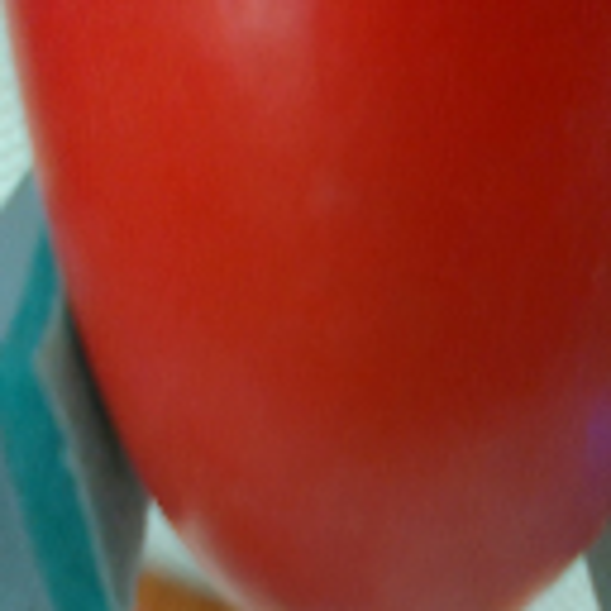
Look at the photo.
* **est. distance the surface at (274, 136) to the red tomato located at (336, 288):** 0.4 in
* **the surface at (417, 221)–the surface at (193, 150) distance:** 0.6 in
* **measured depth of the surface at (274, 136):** 1.5 in
